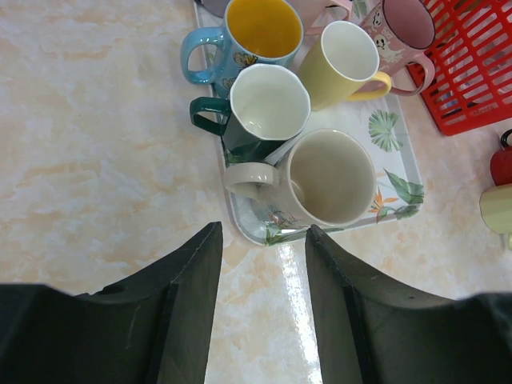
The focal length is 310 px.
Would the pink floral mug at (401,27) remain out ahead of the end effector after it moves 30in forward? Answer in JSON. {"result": false}
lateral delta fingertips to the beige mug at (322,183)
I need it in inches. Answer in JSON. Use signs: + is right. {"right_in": 2.8}
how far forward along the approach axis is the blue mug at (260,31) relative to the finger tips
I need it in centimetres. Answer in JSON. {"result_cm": 29.8}
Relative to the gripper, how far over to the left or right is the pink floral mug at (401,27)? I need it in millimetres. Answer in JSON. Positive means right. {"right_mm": 174}
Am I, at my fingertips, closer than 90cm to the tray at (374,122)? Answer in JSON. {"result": true}
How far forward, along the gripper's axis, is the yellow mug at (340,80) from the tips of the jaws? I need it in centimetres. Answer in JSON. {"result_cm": 25.4}
